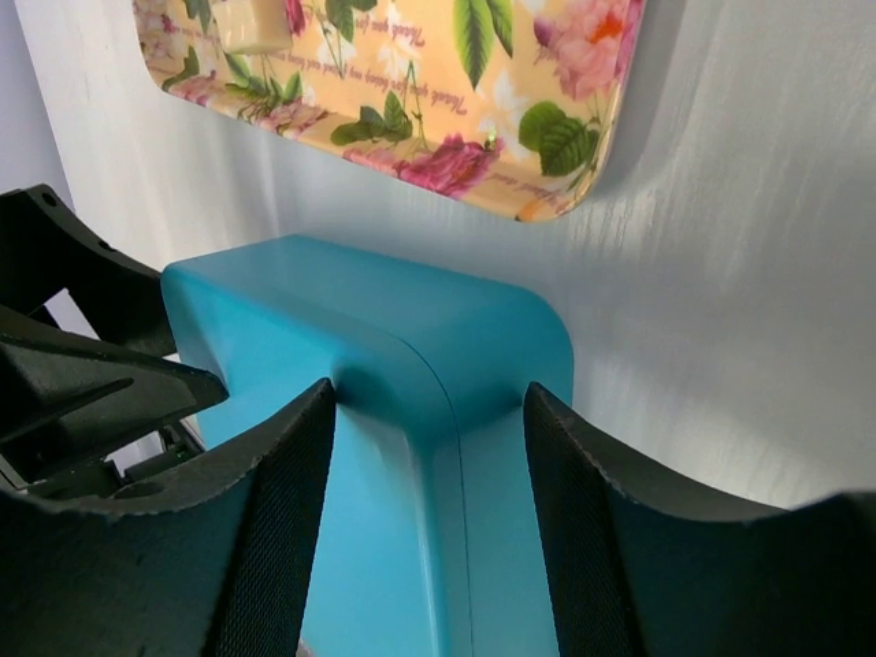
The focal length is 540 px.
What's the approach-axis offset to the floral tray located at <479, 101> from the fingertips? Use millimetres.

71 mm.

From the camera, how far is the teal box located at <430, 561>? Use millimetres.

142 mm.

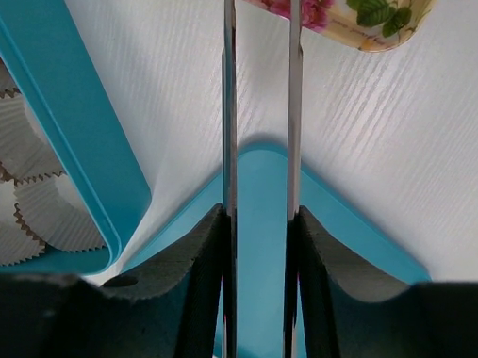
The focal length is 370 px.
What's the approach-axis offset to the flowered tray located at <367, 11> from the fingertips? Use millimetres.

101 mm.

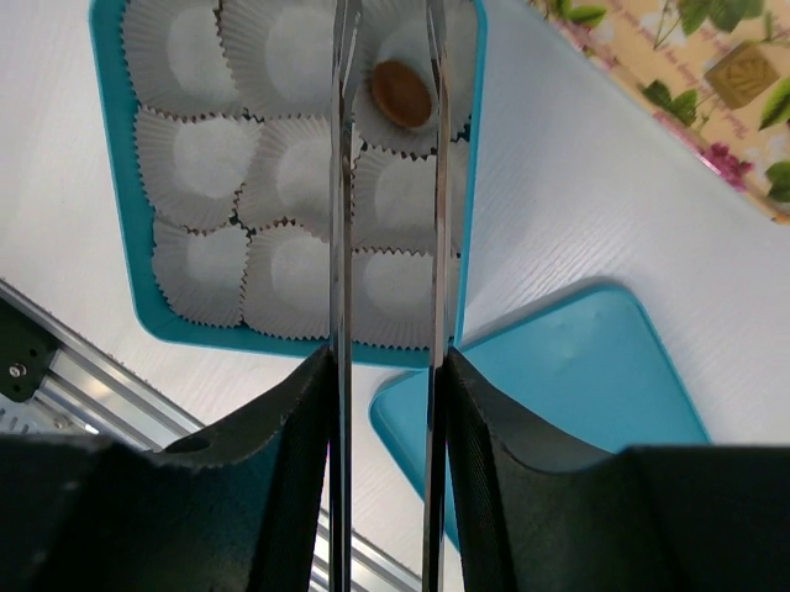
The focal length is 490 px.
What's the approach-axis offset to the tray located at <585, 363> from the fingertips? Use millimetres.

76 mm.

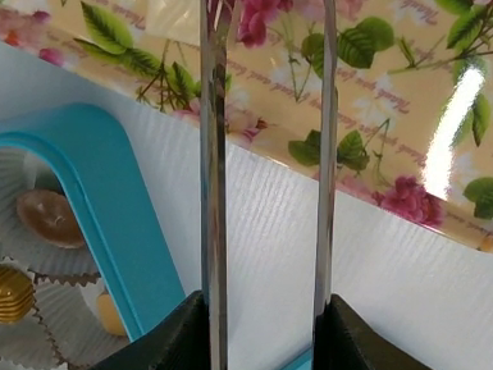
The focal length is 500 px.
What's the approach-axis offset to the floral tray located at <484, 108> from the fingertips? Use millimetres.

95 mm.

